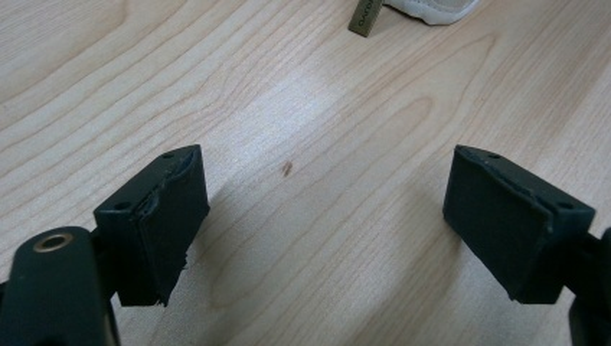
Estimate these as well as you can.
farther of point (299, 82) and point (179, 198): Point (299, 82).
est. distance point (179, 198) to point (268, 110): 5.5 cm.
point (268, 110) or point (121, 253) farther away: Point (268, 110).
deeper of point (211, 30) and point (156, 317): Point (211, 30).
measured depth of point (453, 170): 8.4 cm.
